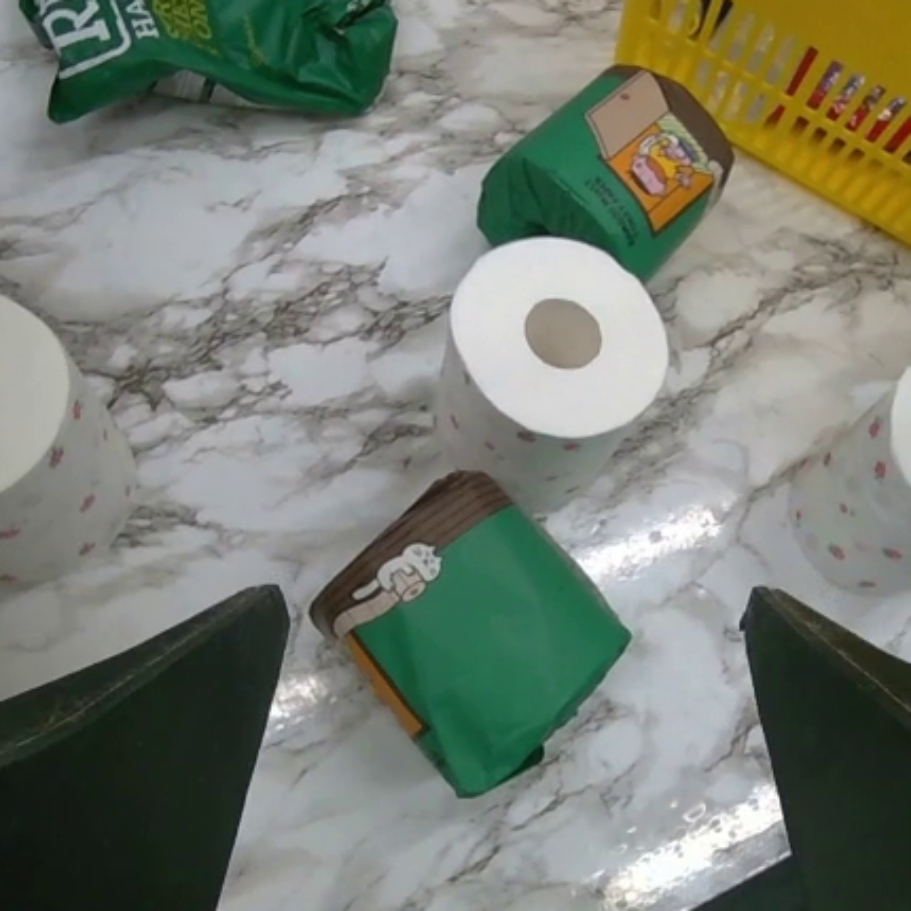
Question: Turn the picture a quarter turn clockwise: would the green-wrapped paper towel roll @ (623, 166) be below or above the white roll @ (3, 473)?
Answer: Below

Question: If something were placed exactly halfway between the white roll @ (3, 473) and the green-wrapped paper towel roll @ (623, 166), would it appear to the left of the white roll @ (3, 473)?
Answer: No

Question: Measuring in pixels up from the bottom edge of the photo, is the white roll @ (3, 473) at a greater height than the green-wrapped paper towel roll @ (623, 166)?
Answer: No

